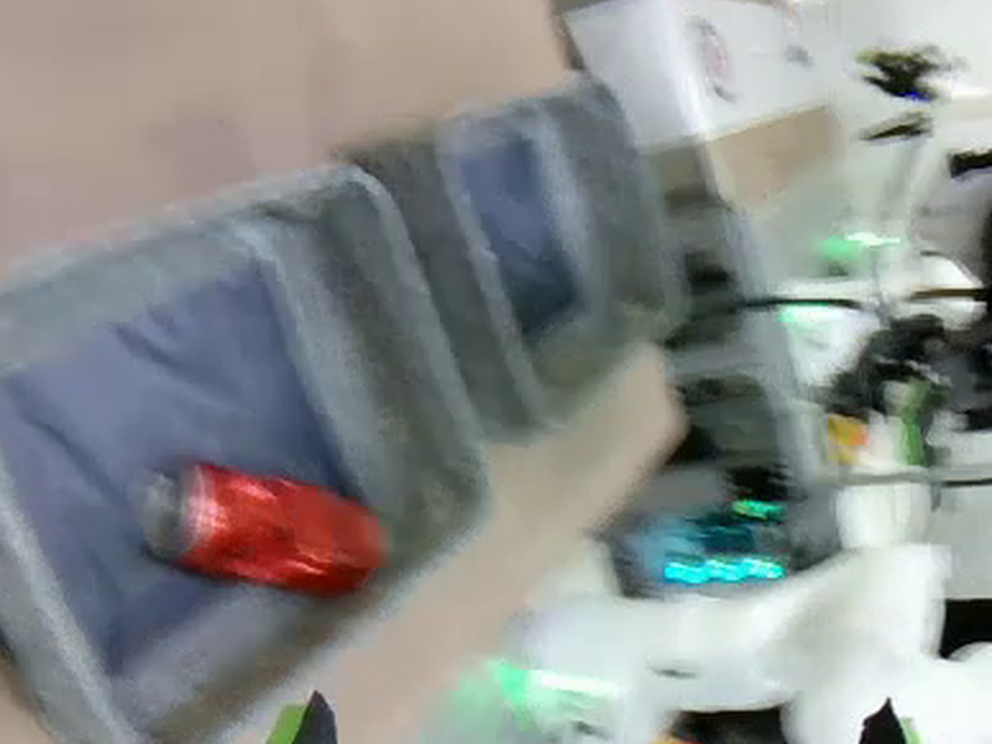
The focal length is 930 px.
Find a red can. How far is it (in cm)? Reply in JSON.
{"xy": [221, 522], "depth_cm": 48.2}
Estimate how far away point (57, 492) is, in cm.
45.5
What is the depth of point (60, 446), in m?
0.46
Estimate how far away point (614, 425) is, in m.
0.94
